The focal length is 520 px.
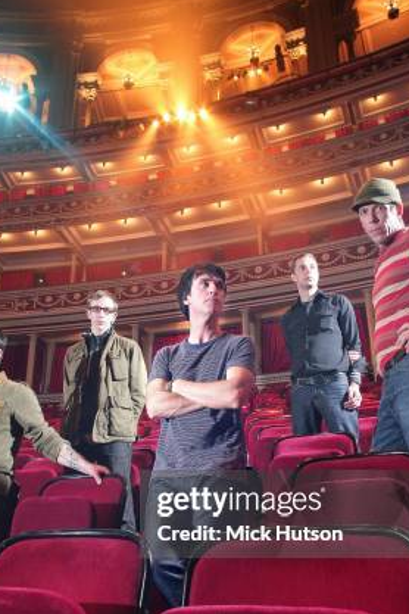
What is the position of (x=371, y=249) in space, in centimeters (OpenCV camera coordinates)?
(277, -93, 877)

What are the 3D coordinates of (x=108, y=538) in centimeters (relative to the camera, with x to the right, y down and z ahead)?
(-21, 50, 109)

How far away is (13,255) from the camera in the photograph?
38.0 ft

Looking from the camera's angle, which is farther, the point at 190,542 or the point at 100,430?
the point at 100,430

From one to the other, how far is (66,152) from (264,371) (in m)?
5.66

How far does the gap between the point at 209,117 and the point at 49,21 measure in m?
5.89

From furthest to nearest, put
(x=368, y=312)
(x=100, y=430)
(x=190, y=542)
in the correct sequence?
(x=368, y=312) > (x=100, y=430) > (x=190, y=542)

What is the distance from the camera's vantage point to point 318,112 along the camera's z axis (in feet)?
31.0

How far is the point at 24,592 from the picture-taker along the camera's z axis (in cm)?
85

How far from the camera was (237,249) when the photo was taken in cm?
1093

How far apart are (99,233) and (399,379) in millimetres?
10243

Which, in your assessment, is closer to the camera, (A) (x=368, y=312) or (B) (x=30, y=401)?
(B) (x=30, y=401)

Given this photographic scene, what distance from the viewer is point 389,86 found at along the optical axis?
29.3ft

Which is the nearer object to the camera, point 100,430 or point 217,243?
point 100,430

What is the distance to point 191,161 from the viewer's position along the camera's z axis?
34.7 feet

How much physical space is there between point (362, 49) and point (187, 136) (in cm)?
438

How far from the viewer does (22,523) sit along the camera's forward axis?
1.79 metres

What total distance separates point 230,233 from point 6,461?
9.51 m

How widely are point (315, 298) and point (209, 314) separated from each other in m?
1.23

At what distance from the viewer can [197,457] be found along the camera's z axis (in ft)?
4.36

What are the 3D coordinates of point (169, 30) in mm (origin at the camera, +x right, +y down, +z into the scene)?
(-797, -6356, 12886)

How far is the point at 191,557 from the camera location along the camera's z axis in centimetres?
94

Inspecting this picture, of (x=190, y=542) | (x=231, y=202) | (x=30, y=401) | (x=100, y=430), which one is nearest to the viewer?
(x=190, y=542)
